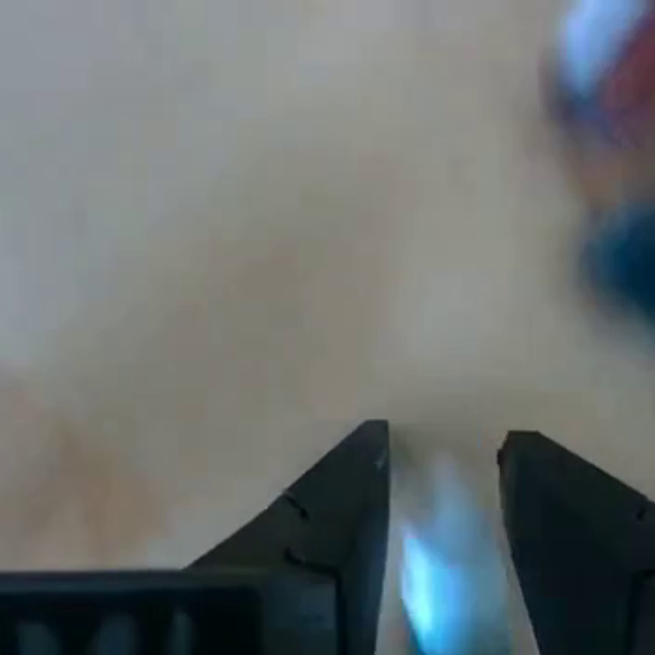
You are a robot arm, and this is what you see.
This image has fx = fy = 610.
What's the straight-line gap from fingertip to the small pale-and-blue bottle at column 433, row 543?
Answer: Roughly 1.9 cm.
